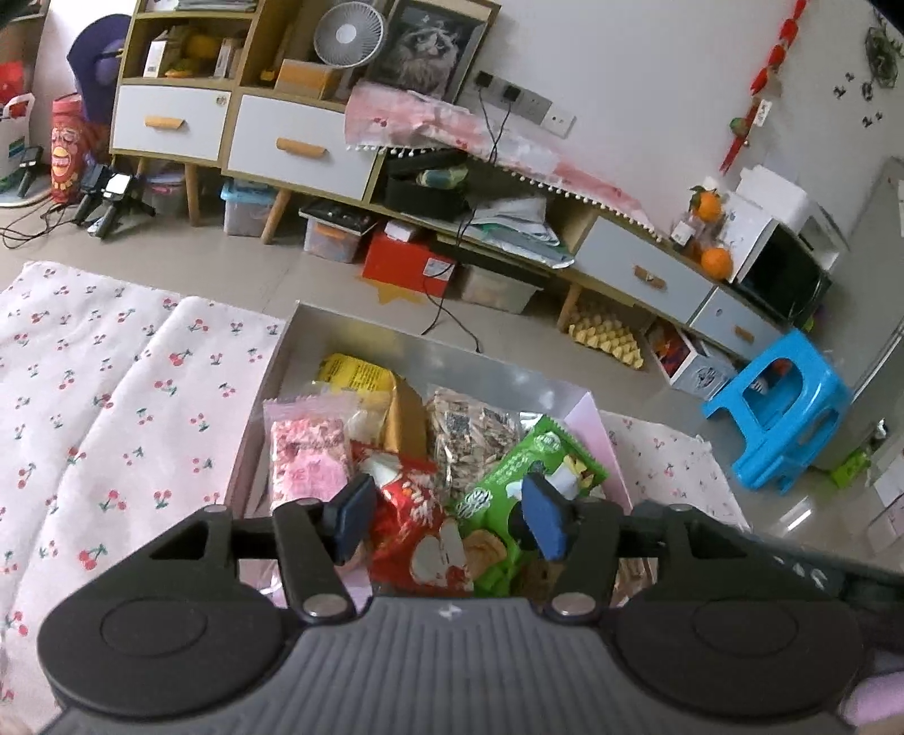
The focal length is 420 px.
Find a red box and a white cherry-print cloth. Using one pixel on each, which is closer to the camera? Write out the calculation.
Red box: pixel (407, 263), depth ≈ 102.9 cm
White cherry-print cloth: pixel (112, 396), depth ≈ 21.2 cm
Comparison: 21.2 < 102.9
Closer: white cherry-print cloth
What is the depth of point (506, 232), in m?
0.979
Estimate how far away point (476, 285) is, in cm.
111.5
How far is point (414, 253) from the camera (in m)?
1.014
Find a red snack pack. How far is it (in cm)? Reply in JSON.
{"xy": [418, 531], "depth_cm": 16.9}
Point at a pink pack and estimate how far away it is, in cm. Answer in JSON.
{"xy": [308, 458], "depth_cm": 17.3}
